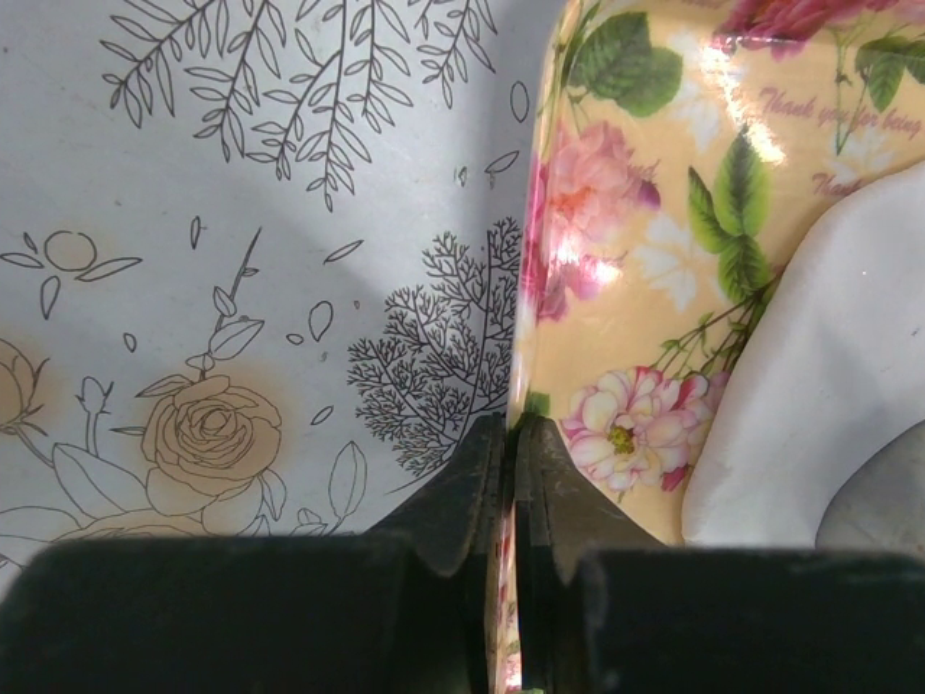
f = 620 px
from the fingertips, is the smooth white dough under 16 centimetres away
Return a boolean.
true
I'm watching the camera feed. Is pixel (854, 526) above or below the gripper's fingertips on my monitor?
below
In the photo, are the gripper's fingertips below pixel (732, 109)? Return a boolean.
true
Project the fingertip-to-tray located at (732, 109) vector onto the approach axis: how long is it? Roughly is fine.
5 centimetres
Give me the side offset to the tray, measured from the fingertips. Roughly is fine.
5 centimetres right
